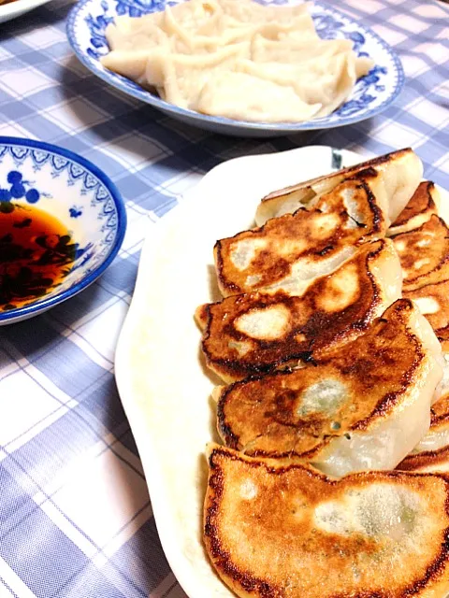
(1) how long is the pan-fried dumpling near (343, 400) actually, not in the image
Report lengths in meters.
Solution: 0.083
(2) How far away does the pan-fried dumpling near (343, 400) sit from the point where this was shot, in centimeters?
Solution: 33.3
